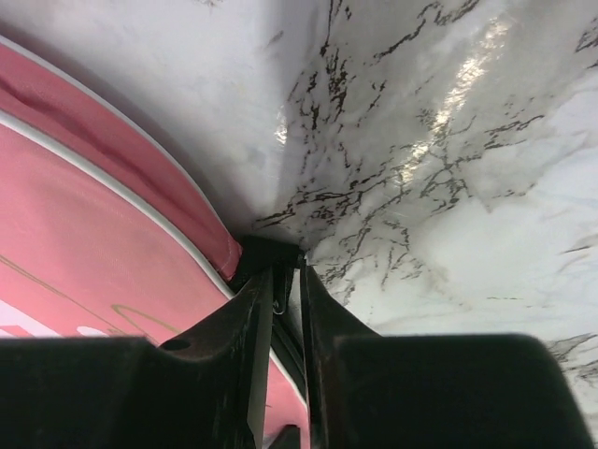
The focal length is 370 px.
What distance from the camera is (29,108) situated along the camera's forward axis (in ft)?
0.36

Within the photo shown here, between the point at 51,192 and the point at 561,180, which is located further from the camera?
the point at 51,192

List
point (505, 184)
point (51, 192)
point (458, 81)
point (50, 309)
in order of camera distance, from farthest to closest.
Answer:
point (50, 309) → point (51, 192) → point (505, 184) → point (458, 81)

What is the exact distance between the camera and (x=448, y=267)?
0.14 meters

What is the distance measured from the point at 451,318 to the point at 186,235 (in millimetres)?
124

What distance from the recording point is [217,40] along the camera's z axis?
0.297ft

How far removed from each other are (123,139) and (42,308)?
138mm

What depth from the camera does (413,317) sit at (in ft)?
0.57

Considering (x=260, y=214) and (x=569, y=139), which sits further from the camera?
(x=260, y=214)

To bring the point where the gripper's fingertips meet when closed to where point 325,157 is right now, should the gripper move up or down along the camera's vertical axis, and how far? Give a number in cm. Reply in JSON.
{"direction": "up", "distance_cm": 4.1}

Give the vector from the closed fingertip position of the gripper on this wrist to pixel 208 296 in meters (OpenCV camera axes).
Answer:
(-0.034, 0.011, 0.010)

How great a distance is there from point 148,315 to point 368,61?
16.0 centimetres

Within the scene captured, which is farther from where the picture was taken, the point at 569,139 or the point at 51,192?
the point at 51,192

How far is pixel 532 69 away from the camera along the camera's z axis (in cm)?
8.2

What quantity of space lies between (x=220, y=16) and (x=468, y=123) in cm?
6.7

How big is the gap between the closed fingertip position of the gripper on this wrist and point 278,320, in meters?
0.05

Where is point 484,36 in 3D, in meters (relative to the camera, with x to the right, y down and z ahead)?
(0.040, -0.041, 0.079)

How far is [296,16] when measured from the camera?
83mm

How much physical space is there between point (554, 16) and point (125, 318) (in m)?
0.21

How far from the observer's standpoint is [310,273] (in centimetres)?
13.3

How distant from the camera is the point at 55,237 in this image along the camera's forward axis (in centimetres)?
14.8

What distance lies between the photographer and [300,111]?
102 millimetres

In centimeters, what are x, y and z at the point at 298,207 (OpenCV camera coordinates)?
(-0.1, -0.7, 13.1)

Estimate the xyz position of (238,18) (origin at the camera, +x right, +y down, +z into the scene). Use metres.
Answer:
(-0.015, -0.049, 0.086)

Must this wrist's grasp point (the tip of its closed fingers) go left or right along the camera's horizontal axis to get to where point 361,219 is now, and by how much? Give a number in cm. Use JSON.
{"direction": "right", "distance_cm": 2.7}

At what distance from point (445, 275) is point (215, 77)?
111 millimetres

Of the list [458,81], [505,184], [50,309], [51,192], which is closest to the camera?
[458,81]
